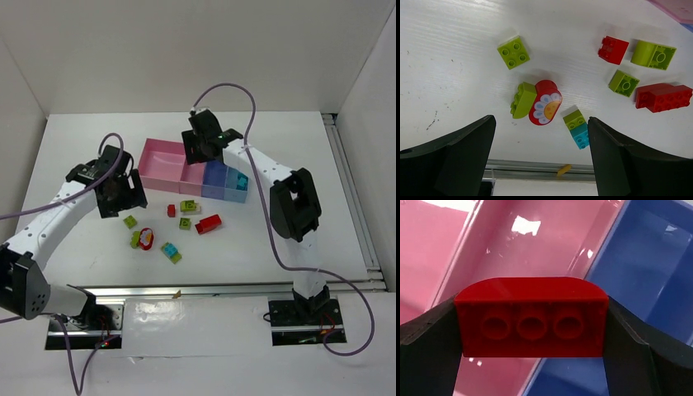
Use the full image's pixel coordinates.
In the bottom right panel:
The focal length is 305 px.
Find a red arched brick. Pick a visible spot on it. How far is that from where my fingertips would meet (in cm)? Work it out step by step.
Where the fingertips would meet: at (532, 301), depth ~ 14.9 cm
Red arched brick: at (531, 328), depth ~ 12.4 cm
Forward = object depth - fingertip depth = 12.4 - 14.9 = -2.5 cm
Right of the fingertips ~ 0.1 cm
Down from the fingertips ~ 0.8 cm
Distance = sqrt(forward**2 + right**2 + down**2) = sqrt((-2.5)**2 + 0.1**2 + 0.8**2) = 2.6 cm
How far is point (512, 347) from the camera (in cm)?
12.8
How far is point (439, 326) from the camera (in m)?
0.11
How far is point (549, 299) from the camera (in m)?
0.12
